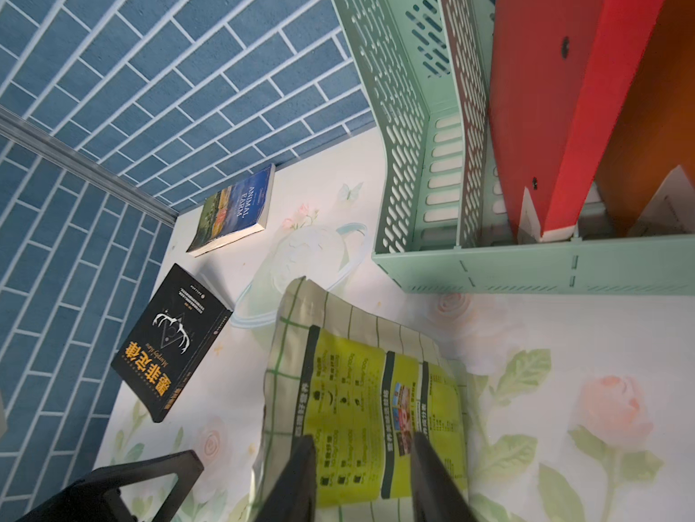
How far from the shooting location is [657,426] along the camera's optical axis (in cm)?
21.1

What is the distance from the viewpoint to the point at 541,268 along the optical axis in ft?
0.810

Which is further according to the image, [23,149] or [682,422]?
[23,149]

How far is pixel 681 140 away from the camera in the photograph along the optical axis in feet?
0.582

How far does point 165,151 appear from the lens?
0.661 metres

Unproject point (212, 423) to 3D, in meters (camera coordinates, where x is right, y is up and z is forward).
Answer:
(-0.200, -0.227, 0.446)

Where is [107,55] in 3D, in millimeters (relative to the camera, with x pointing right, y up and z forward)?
(-371, 294, 487)

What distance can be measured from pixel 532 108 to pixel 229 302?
1.666 feet

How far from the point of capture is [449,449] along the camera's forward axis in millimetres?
223

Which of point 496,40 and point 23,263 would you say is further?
point 23,263

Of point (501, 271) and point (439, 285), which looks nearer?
point (501, 271)

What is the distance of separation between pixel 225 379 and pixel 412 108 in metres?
0.456

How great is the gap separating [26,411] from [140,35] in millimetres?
632

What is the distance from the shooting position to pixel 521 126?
23.4 cm

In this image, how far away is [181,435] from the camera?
0.471 meters

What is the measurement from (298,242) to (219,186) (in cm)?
35.2

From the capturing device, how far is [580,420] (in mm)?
235

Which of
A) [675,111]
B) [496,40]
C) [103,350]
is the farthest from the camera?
[103,350]

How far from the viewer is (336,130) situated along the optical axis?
1.923 feet

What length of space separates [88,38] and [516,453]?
0.730 m

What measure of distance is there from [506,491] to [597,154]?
0.245 meters

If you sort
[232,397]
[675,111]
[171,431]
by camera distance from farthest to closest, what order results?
[171,431] > [232,397] > [675,111]

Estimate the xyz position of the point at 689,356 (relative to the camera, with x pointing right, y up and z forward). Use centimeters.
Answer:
(25.8, -6.7, 21.8)
